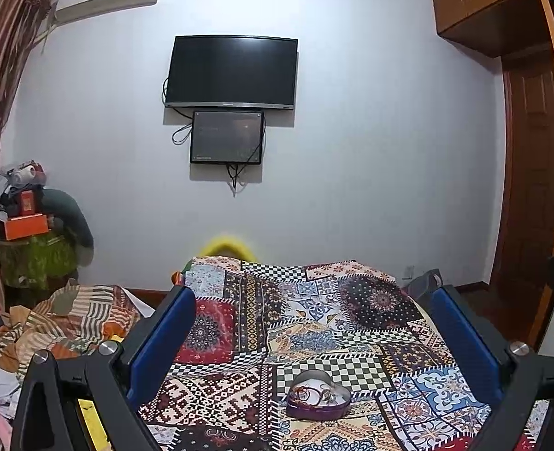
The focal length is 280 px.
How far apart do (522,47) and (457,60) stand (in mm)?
580

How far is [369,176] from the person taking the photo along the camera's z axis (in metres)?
1.632

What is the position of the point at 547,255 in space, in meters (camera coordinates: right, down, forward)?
(1.731, 0.240, 1.200)

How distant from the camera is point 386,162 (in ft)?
5.331

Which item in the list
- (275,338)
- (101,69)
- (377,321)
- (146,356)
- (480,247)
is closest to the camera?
(146,356)

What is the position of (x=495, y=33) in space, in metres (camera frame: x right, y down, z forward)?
(1.439, -1.302, 1.138)

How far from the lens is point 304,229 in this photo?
1.660 meters

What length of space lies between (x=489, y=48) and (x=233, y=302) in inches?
94.30

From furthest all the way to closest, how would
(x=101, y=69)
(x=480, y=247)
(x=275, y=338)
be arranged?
(x=480, y=247), (x=101, y=69), (x=275, y=338)

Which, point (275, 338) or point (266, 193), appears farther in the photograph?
point (266, 193)

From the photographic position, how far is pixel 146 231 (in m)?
1.563

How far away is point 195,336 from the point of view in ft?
2.293

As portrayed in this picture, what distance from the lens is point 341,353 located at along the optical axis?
1.696 feet

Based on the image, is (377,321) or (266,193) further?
(266,193)

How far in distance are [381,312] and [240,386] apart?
55.3 centimetres

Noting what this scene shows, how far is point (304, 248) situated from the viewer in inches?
66.34

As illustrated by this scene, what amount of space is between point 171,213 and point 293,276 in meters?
0.896

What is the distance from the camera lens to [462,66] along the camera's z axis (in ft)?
5.012

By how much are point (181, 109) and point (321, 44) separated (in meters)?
0.913

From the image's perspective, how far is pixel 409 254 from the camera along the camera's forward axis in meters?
1.774

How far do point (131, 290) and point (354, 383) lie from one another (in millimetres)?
929

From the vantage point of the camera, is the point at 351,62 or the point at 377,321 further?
the point at 351,62

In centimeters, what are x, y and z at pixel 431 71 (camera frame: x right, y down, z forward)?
(103.5, -105.9, 152.1)
